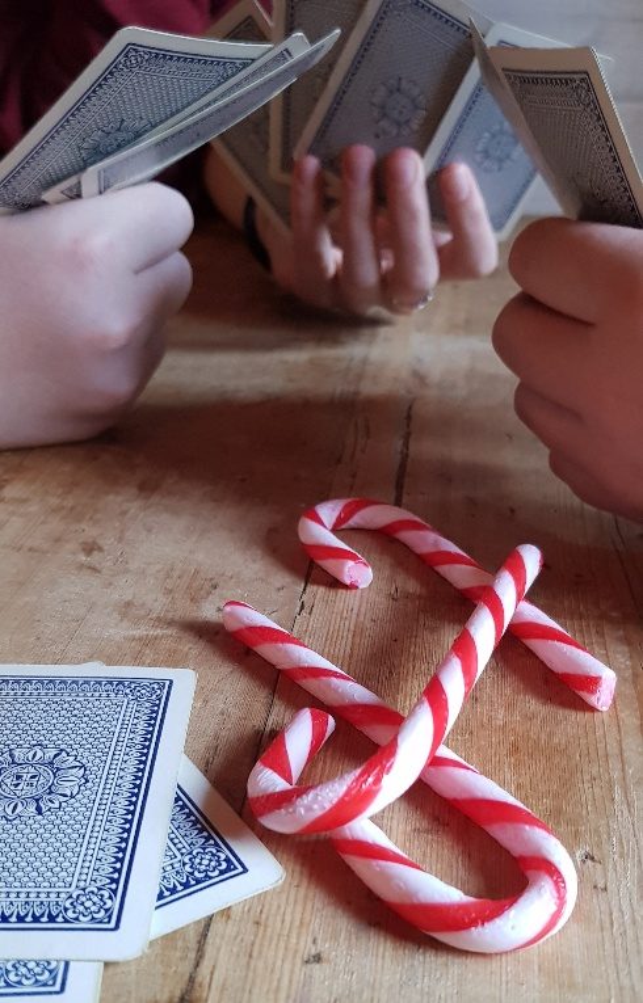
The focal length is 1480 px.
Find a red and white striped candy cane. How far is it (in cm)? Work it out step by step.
Position in the image: (444, 780)
Endpoints: (223, 618), (543, 938)
Apparent size = sqrt((543 - 223)^2 + (938 - 618)^2) = 453 px
Physical size ≈ 11.0 cm
Distance = focal length * physical size / apparent size = 1480 * 11.0 / 453 = 35.9 cm
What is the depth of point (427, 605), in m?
0.465
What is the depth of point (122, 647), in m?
0.433
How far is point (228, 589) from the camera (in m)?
0.468
